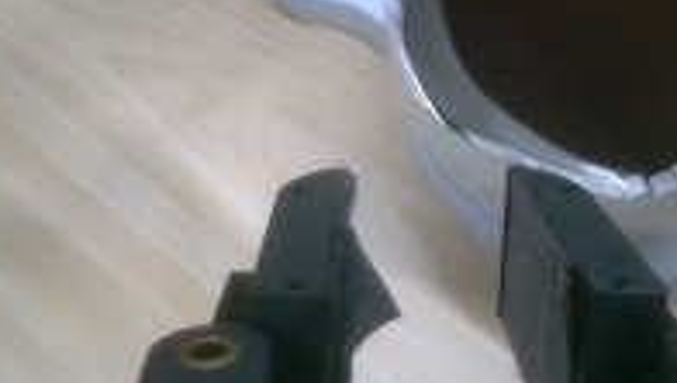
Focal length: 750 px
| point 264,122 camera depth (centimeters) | 31.1 |
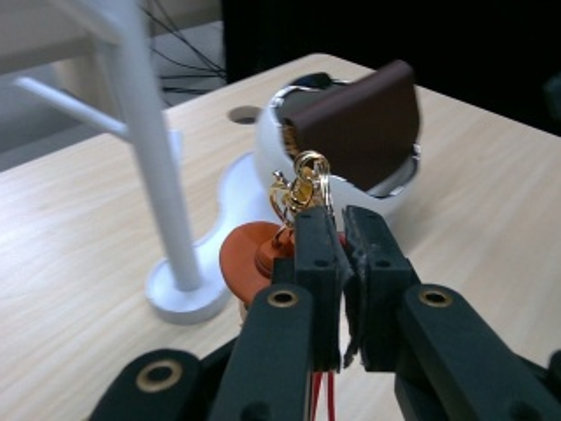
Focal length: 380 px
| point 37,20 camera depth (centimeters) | 131.6 |
